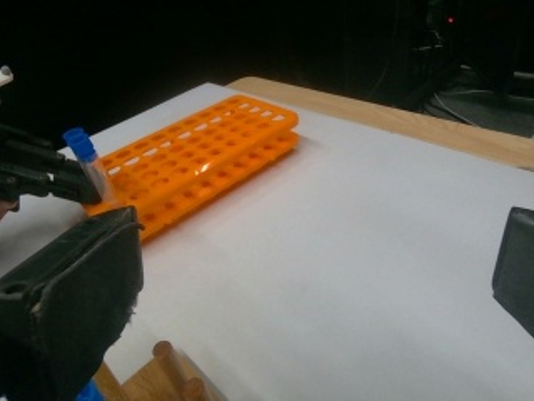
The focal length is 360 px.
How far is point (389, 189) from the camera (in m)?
0.365
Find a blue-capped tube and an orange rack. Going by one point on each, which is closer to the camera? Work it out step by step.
Blue-capped tube: pixel (77, 139), depth ≈ 28.3 cm
Orange rack: pixel (197, 156), depth ≈ 37.9 cm
Depths: 28.3 < 37.9
Closer to the camera: blue-capped tube
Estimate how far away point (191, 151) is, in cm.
39.0
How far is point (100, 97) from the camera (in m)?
1.055
